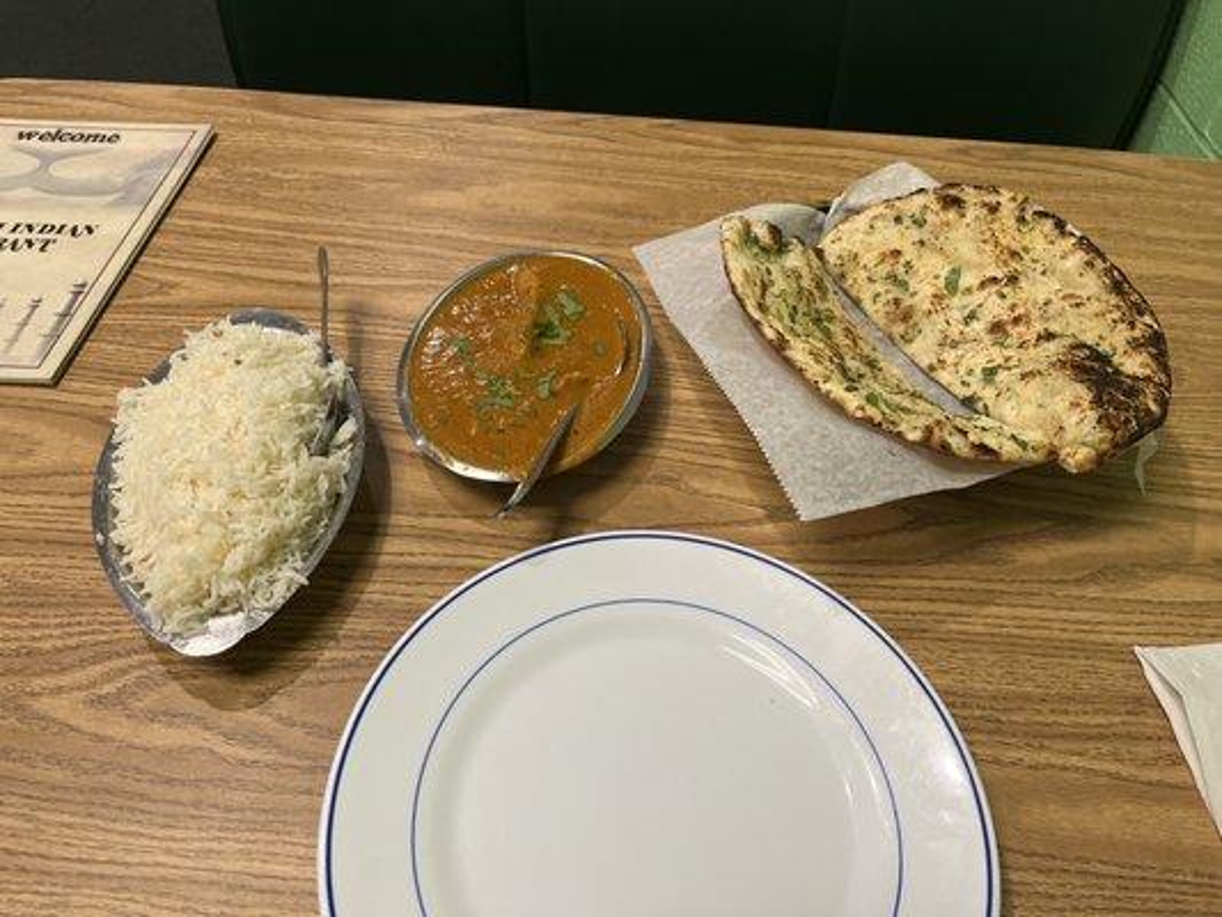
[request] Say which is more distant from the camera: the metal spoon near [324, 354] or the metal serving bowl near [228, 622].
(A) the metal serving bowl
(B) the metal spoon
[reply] B
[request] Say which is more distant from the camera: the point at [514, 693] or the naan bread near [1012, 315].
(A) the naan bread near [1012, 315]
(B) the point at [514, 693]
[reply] A
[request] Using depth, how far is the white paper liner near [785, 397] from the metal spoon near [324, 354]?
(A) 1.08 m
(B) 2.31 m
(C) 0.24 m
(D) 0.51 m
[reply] C
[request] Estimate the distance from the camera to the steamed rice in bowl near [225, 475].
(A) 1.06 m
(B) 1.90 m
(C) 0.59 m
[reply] C
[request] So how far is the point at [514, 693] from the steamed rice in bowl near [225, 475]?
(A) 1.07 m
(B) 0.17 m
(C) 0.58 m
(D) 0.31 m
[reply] B
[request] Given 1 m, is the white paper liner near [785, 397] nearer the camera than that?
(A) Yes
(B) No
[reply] A
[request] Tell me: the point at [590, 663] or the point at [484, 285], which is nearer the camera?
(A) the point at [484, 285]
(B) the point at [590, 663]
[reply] B
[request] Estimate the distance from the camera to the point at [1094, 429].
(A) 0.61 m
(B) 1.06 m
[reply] A
